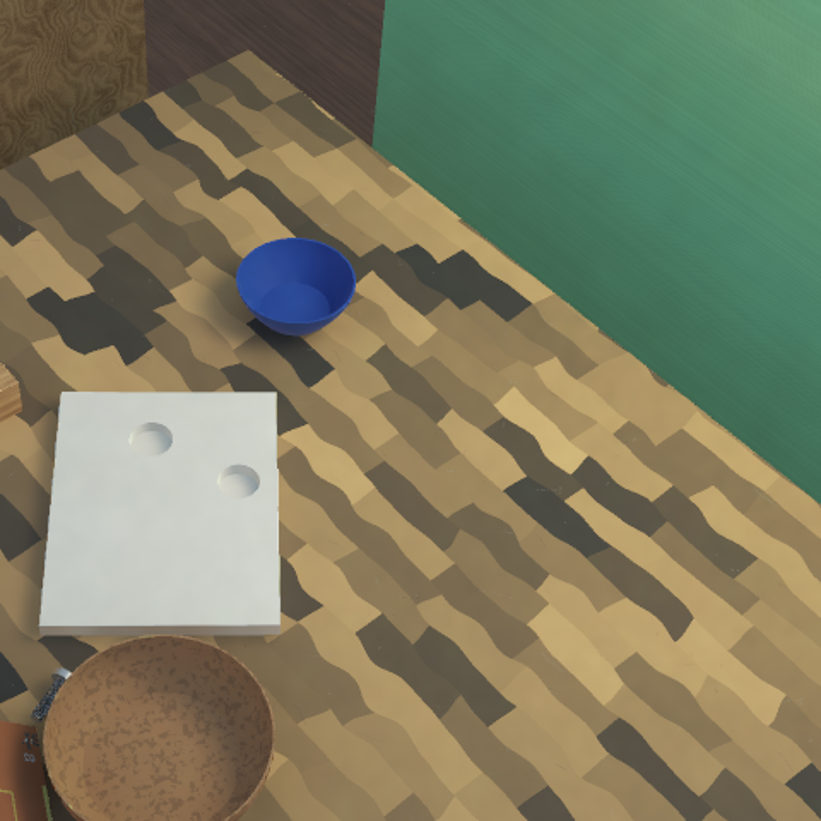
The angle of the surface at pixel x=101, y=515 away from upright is 90°.
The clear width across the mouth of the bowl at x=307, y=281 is 81 millimeters.
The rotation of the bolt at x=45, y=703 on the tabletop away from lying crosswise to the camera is 64°.
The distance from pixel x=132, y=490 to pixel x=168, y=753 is 188 millimeters.
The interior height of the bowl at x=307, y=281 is 29 millimeters.
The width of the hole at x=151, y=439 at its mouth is 29 millimeters.
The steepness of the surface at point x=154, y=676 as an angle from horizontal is 44°.
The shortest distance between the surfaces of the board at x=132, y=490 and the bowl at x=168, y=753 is 31 millimeters.
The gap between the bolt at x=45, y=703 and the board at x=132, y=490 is 29 millimeters.
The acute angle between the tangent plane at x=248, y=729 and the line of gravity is 45°.
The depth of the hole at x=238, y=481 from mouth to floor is 10 millimeters.
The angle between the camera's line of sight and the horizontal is 50°.
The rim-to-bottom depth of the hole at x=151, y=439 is 9 millimeters.
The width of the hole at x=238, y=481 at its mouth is 28 millimeters.
